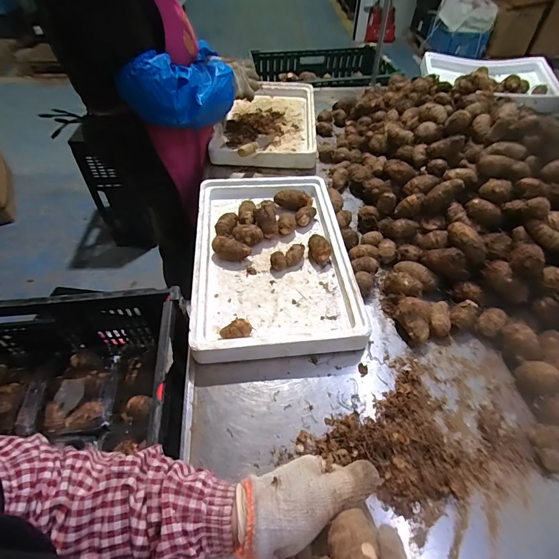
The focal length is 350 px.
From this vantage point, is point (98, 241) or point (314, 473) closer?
point (314, 473)

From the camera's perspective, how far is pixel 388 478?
47.4cm

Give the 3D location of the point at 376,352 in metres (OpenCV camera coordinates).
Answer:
(0.168, 0.126, 0.610)

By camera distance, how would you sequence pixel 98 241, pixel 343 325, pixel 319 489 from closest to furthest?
pixel 319 489 < pixel 343 325 < pixel 98 241

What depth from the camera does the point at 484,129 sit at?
0.82 m

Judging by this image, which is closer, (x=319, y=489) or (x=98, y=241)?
(x=319, y=489)

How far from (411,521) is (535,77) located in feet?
5.59

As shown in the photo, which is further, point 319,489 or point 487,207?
point 487,207

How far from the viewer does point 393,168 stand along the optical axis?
810 mm

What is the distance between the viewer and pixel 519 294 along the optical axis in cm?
62.5

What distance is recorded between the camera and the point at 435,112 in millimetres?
855

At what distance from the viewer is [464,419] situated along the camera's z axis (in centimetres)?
54.0

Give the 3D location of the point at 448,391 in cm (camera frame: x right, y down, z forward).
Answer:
(27.3, 18.2, 56.9)

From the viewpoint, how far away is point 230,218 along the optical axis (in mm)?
771

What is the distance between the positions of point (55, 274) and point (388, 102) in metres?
1.81

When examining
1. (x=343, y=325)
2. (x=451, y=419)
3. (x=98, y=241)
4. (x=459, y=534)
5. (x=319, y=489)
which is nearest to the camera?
(x=319, y=489)

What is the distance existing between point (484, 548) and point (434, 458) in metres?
0.11

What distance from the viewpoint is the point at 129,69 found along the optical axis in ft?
2.42

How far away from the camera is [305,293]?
674 mm

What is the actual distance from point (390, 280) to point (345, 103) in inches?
30.85

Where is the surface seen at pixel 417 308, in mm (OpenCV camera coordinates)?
(242, 50, 615)

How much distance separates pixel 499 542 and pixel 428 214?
1.862ft

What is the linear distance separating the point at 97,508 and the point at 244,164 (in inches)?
33.55
